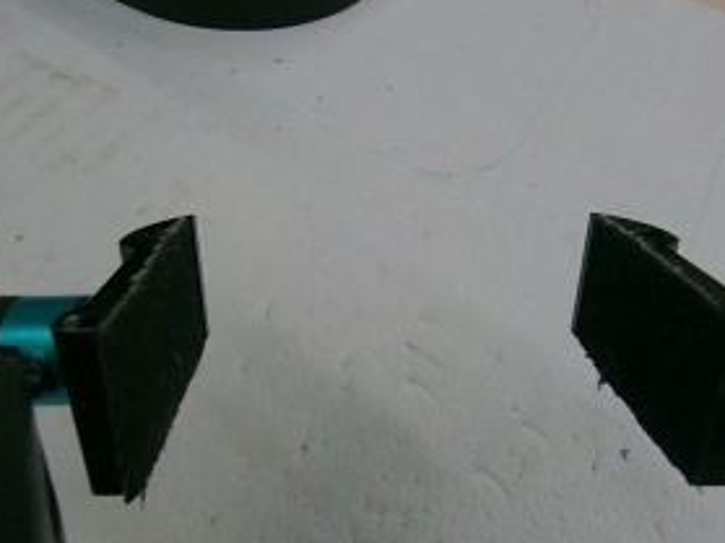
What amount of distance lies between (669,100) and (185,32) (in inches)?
8.21

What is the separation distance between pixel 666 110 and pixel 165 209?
0.207 metres

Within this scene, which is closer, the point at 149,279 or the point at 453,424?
the point at 149,279

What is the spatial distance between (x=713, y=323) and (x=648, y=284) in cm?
1.4

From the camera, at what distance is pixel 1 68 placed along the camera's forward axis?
0.214 meters

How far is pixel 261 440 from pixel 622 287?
9.4 cm

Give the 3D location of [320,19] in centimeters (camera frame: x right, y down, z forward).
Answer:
(-1.9, -11.3, 25.4)

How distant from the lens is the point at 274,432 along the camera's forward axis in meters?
0.146

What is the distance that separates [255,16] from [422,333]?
0.522ft

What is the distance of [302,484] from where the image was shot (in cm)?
13.9

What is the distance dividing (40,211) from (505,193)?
0.514 feet

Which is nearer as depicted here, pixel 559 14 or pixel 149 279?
pixel 149 279

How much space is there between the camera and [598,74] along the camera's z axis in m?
0.252

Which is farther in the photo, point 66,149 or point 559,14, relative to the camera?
point 559,14

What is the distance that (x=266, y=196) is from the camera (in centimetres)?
19.1

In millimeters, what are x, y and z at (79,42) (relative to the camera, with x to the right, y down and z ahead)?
(-116, -94, 228)

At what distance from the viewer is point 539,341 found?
0.170 meters

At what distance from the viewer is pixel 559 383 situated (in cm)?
16.3

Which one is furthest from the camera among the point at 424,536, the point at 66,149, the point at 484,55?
the point at 484,55

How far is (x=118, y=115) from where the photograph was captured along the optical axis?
0.206m

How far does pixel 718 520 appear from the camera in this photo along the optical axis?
0.145 metres

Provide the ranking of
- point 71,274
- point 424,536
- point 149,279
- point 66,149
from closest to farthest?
point 149,279
point 424,536
point 71,274
point 66,149

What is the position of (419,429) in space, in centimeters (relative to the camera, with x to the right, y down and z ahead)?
(1.5, 4.2, 15.0)
